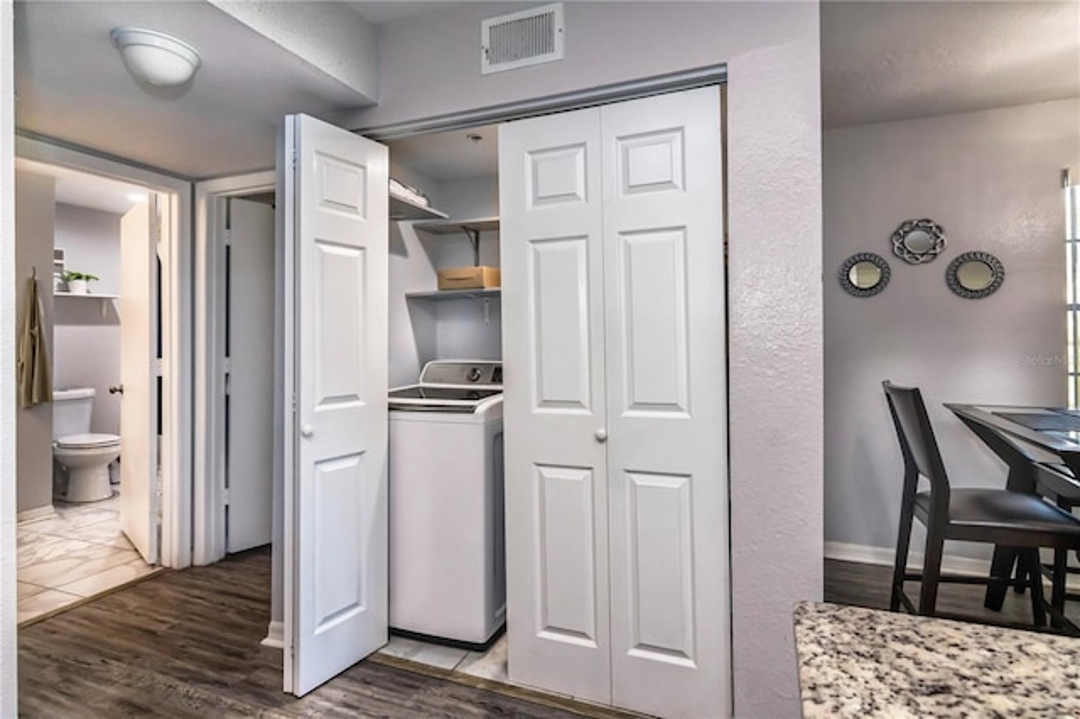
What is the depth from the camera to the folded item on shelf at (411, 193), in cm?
263.8
